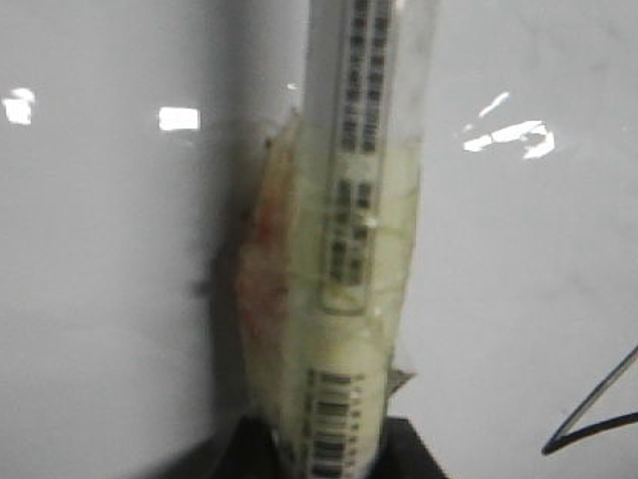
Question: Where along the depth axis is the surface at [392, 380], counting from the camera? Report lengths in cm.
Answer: Estimated at 12.3 cm.

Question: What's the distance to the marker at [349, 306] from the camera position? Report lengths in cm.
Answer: 8.8 cm.

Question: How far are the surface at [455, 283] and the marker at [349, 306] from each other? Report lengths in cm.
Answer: That's roughly 4.1 cm.

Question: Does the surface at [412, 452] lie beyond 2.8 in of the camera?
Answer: yep

